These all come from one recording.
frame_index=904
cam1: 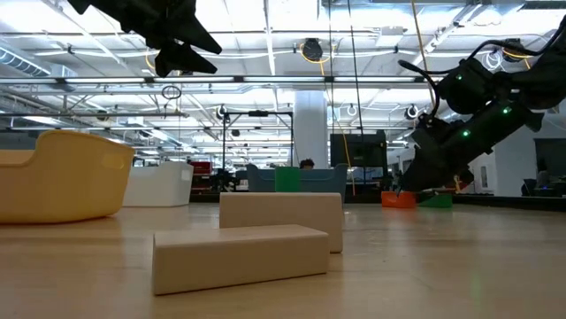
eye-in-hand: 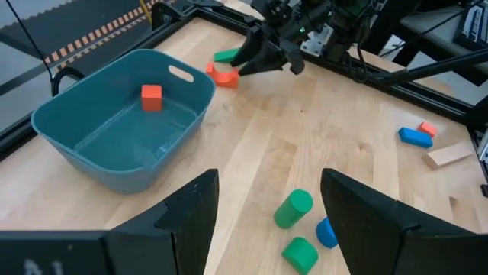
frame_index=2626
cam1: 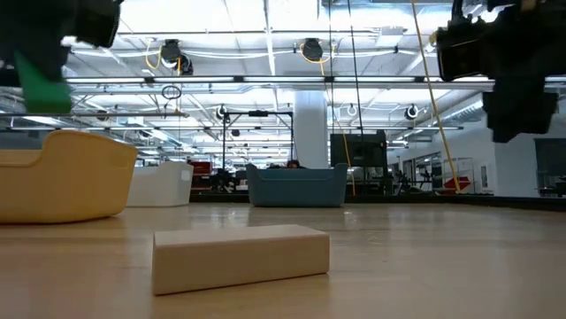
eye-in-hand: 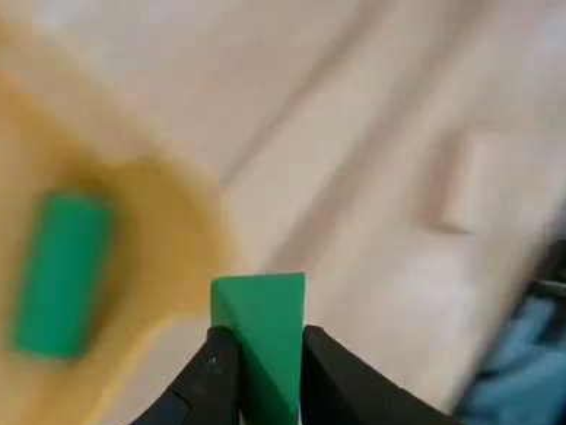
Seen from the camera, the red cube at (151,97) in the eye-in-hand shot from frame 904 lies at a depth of 385 millimetres.
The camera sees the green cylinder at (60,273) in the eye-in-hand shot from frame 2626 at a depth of 177 millimetres.
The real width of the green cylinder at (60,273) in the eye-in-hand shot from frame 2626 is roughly 28 millimetres.
